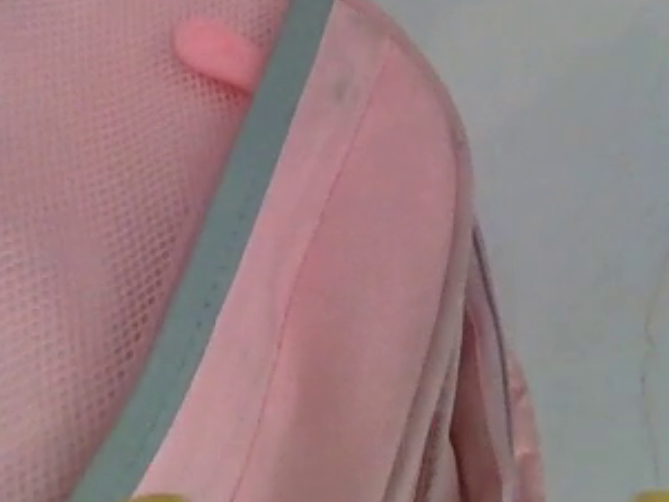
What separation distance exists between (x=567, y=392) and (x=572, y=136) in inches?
5.18

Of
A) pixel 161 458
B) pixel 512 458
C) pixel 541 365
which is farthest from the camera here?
pixel 541 365

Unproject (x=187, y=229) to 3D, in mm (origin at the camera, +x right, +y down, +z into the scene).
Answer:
(-32, -5, 193)

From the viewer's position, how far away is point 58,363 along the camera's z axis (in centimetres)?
17.2

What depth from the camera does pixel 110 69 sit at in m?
0.195

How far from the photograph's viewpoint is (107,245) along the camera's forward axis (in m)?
0.184

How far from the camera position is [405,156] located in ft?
0.716

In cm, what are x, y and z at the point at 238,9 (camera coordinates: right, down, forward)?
(-2.3, -6.0, 21.5)

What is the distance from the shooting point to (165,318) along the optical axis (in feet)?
0.585

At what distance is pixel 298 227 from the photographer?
7.99 inches

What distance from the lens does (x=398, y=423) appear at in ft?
0.651

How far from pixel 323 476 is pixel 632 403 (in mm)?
244

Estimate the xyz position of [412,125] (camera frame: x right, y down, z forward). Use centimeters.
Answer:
(2.0, -3.2, 22.1)

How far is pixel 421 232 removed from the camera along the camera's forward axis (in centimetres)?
21.4

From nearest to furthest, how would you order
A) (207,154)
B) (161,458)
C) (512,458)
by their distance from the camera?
(161,458) < (207,154) < (512,458)

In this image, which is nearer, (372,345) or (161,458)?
(161,458)

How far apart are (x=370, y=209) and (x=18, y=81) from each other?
0.083 m

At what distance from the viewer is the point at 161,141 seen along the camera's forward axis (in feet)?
0.643

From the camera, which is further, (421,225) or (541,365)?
(541,365)

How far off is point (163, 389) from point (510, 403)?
0.112 metres

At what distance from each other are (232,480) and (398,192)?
0.078 m

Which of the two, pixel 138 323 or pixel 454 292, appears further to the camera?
pixel 454 292

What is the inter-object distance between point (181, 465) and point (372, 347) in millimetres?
51
